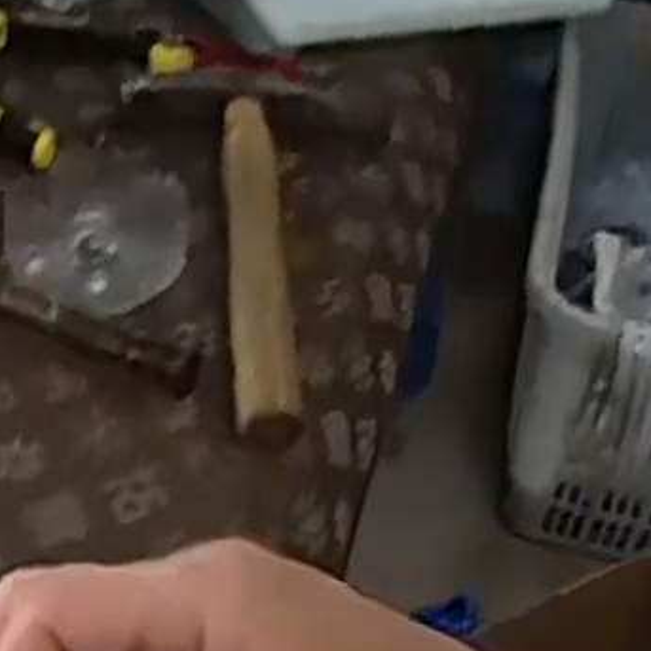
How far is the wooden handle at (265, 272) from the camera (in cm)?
60.4
